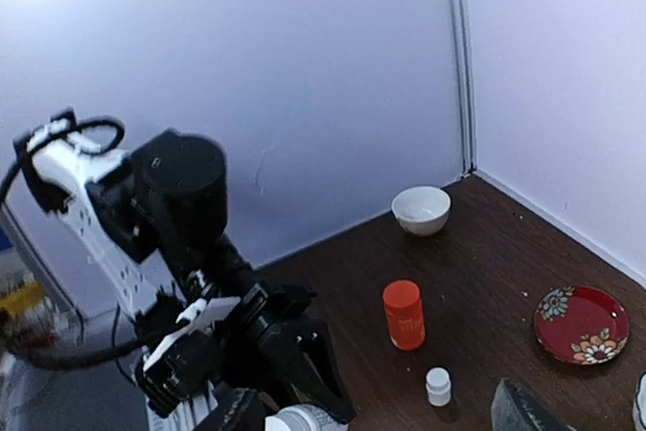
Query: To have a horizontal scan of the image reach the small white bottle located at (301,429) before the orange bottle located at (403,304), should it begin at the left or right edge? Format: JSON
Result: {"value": "left"}
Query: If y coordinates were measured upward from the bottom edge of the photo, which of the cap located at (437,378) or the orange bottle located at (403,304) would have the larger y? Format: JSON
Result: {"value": "the orange bottle"}
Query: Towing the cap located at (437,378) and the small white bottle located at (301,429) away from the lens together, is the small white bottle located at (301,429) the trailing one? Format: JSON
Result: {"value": "yes"}
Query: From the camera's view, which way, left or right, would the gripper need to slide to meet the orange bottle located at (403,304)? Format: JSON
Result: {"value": "right"}
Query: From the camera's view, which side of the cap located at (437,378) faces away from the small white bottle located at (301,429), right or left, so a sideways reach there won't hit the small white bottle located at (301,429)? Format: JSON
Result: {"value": "right"}
